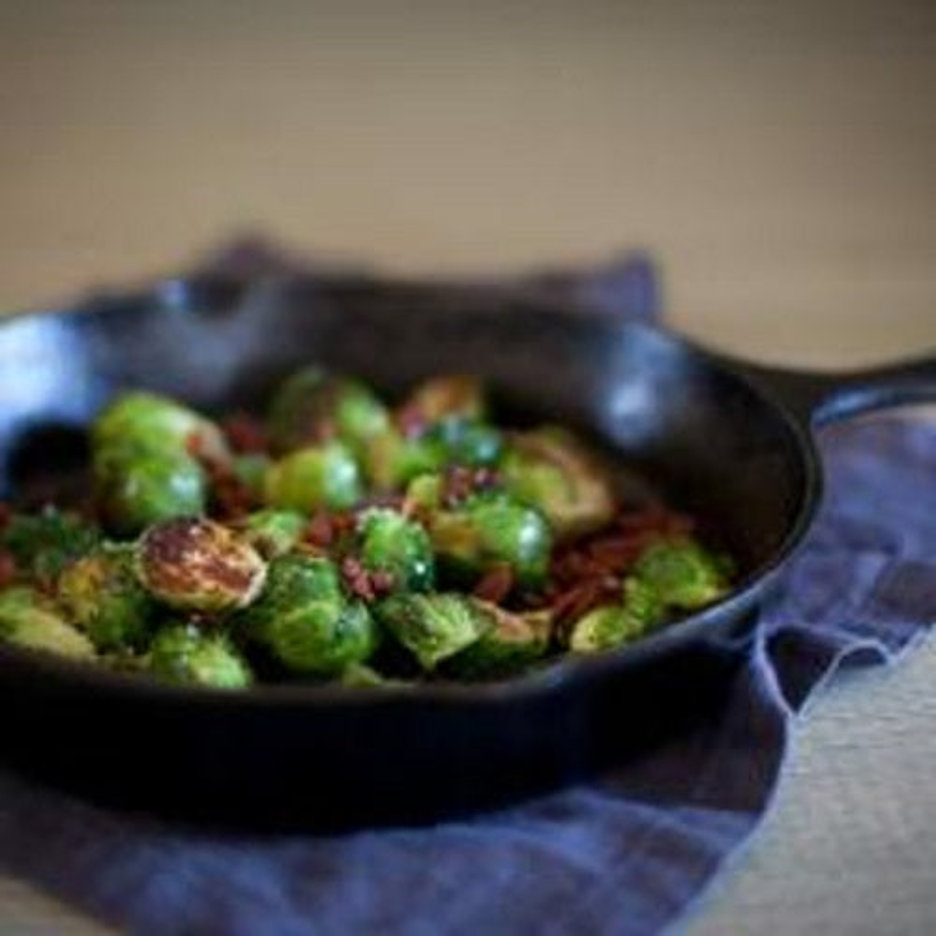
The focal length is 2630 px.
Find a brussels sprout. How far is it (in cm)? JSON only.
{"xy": [156, 425], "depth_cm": 71.3}
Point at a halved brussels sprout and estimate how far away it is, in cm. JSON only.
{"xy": [199, 566], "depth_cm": 59.6}
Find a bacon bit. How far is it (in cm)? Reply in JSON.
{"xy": [467, 483], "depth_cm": 68.7}
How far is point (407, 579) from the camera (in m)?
0.633
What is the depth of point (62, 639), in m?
0.614
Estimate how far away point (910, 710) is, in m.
0.630
